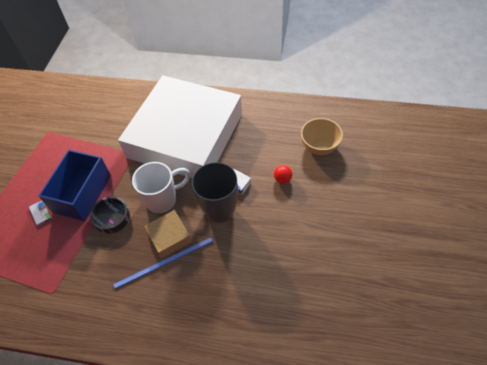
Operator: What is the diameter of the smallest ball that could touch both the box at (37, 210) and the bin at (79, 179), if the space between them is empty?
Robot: 0.006 m
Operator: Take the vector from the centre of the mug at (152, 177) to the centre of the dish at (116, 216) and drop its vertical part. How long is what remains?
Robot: 0.115 m
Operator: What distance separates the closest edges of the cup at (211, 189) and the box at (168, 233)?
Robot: 0.050 m
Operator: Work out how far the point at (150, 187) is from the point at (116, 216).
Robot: 0.099 m
